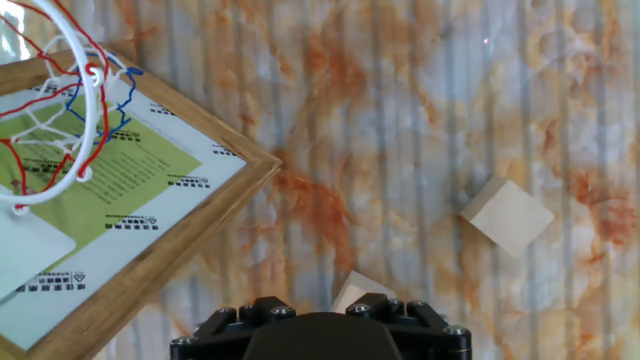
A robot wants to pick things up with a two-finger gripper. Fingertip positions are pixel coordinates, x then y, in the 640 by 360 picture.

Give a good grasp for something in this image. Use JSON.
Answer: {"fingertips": [[473, 242], [537, 188]]}

